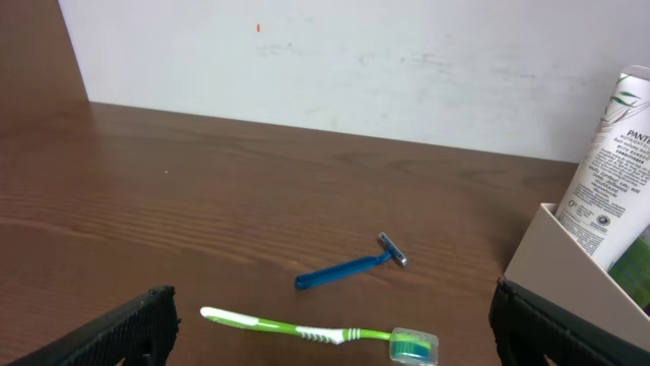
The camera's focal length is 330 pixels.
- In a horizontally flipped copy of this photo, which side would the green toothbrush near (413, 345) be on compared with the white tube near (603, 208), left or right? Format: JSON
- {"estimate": "right"}
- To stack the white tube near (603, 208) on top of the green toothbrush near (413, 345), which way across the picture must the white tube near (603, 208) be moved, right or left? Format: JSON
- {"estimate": "left"}
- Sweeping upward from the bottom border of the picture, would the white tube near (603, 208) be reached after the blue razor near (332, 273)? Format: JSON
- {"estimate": "yes"}
